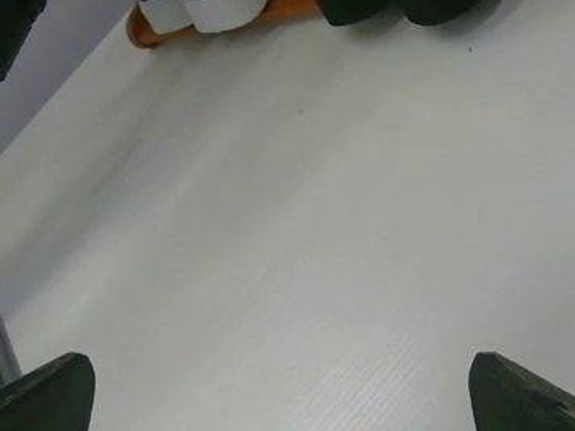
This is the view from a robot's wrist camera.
* **true distance point (76, 251) to point (59, 242):** 1.6in
* **point (284, 200) depth:** 19.7in
* **lens-to-point (349, 132) distance:** 19.7in
* **point (76, 251) distance from lens:** 24.6in
* **more distant of point (472, 156) / point (258, 243):** point (258, 243)
* **point (284, 200) → point (349, 132) length:** 2.9in
* **distance from camera to point (472, 242):** 15.4in
